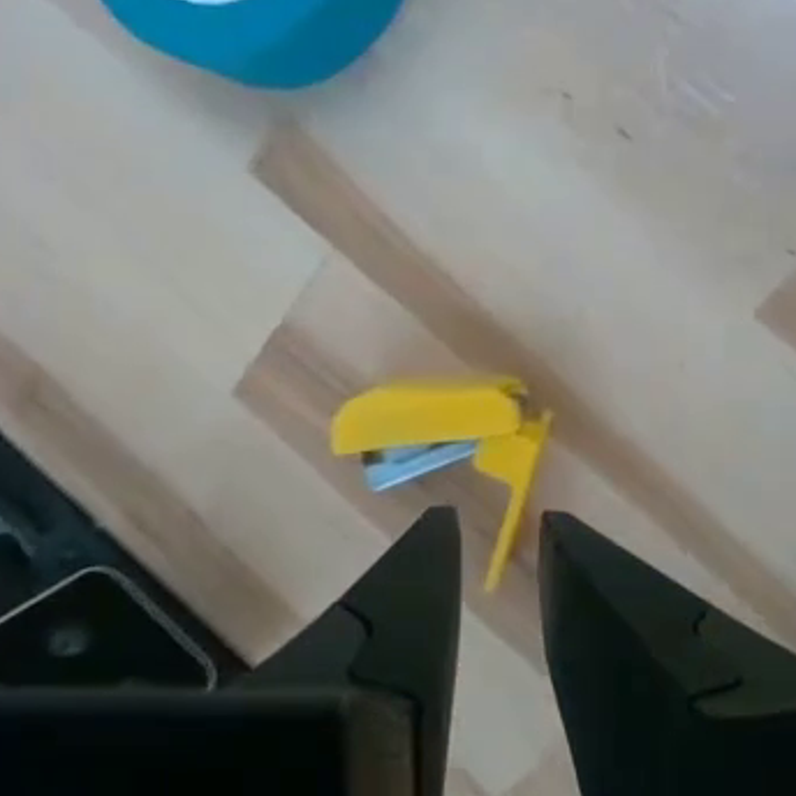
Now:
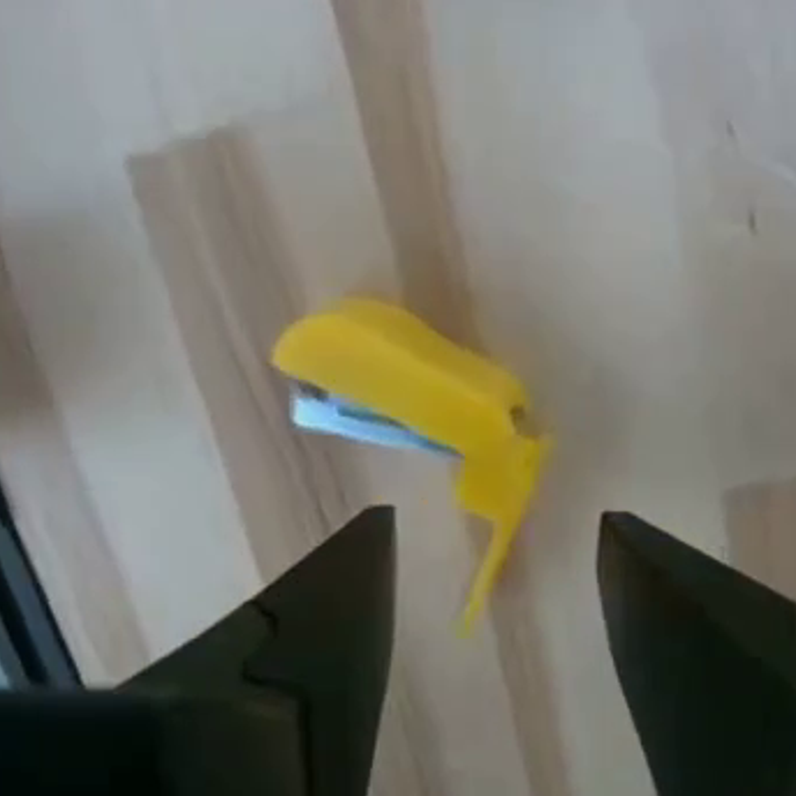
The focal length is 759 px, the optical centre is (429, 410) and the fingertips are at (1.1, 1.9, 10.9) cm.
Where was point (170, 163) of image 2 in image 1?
[257, 374]
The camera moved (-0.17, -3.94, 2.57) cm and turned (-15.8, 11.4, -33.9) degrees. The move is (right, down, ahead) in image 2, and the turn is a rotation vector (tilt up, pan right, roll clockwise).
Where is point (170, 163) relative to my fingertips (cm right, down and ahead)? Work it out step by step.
In image 1: (257, 374)
Lens distortion: small
Corrected for the turn = (257, 374) rotated by (15.8, -11.4, 33.9) degrees = (202, 5)
Parallax in y = 5 − 163 = -158 px
Pixels from centre = 5 − 410 = -405 px
Depth = (focal length × move down − pixels from centre × move ahead) / parallax = (759 × (-3.94) − (-405) × 2.57) / (-158) = (-2990.46 − (-1040.85)) / (-158) = -1949.61 / (-158) = 12.3 cm
Right of the camera = (x − centre x) × depth / focal length = (170 − 429) × 12.3 / 759 = -4.2 cm
Down from the camera = (y − centre y) × depth / focal length = (163 − 410) × 12.3 / 759 = -4.0 cm
Offset = (right, down, depth) − fingertips = (-4.2, -4.0, 12.3) − (1.1, 1.9, 10.9) = (-5.3, -5.9, 1.4) cm
If I closed now, would that point be between the fingertips? no
